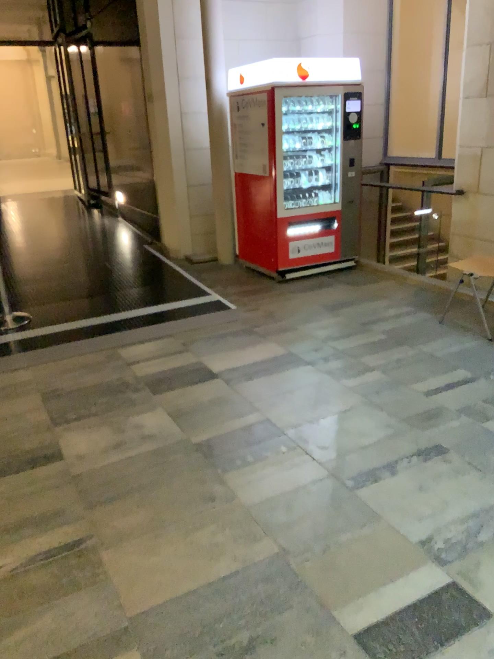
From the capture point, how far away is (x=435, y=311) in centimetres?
443

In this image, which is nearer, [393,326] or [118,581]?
[118,581]

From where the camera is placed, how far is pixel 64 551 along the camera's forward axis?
7.04ft

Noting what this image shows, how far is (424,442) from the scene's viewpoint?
2.73 m

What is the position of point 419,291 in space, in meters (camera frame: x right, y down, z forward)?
(1.56, -0.28, 4.93)

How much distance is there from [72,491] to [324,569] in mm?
1192

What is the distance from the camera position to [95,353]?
4.07 metres

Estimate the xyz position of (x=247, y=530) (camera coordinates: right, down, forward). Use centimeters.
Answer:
(0, 83, 220)

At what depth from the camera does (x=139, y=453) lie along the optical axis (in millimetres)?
2779

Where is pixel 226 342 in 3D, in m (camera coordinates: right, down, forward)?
(-0.15, 0.15, 4.11)

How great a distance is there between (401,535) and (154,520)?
100cm

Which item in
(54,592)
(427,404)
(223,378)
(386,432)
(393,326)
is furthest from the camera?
(393,326)

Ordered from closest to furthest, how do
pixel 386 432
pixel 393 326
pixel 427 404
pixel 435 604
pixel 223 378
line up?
pixel 435 604
pixel 386 432
pixel 427 404
pixel 223 378
pixel 393 326

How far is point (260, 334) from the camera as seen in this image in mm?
4223

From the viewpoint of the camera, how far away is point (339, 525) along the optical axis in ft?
7.23

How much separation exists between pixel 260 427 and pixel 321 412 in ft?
1.22

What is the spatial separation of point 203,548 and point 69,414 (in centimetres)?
141

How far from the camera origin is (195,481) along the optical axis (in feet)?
8.32

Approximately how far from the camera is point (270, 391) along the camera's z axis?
3.34 metres

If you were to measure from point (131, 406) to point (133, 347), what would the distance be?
3.06 feet

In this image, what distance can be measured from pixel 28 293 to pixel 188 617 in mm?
3785

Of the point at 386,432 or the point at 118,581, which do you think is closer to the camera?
the point at 118,581
